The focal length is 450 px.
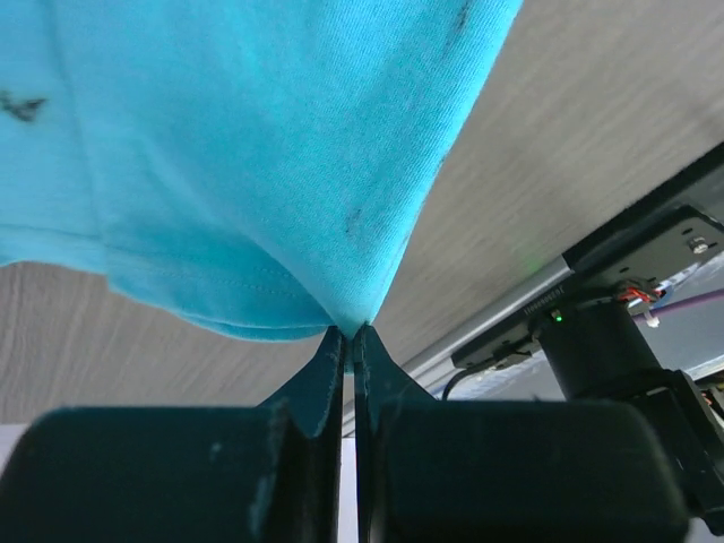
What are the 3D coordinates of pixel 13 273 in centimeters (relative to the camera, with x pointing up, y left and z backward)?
(0.0, 14.4, -18.0)

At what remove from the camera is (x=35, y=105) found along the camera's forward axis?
12.0 centimetres

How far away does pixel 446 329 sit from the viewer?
0.331m

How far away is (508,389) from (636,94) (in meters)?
0.374

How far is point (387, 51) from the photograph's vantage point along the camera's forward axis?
10.8 centimetres

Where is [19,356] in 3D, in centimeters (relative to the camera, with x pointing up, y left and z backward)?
(-4.4, 18.3, -23.5)

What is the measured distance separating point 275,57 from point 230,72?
13mm

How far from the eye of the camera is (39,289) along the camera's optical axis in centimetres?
19.2

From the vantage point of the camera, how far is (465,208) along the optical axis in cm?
21.1

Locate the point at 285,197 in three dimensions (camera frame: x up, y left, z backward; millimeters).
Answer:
(22, 22, -127)

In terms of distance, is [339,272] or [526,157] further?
[526,157]

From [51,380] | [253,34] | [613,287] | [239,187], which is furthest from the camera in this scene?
[613,287]

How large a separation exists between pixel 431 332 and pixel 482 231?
119mm

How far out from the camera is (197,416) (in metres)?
0.033

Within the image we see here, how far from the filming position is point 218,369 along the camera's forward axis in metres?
0.303

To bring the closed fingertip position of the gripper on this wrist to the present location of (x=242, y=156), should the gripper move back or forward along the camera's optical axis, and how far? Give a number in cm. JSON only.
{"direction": "back", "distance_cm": 2.3}

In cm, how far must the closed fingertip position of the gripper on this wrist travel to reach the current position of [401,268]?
9.9

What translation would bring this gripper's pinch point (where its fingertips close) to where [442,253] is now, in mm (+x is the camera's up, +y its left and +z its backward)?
(29, -46, -91)

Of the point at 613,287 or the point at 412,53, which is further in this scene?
the point at 613,287

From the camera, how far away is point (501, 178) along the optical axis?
7.77 inches

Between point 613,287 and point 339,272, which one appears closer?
point 339,272

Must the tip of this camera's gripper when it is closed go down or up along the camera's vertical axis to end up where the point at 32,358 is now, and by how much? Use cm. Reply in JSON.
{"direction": "down", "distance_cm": 2.7}

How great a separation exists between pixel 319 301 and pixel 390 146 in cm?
5.3

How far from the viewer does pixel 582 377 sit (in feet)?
0.933

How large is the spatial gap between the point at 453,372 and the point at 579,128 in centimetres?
26.0

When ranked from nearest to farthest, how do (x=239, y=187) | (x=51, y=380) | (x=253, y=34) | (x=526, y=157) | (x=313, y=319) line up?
(x=253, y=34) → (x=239, y=187) → (x=313, y=319) → (x=526, y=157) → (x=51, y=380)

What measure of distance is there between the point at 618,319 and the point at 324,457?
0.293 meters
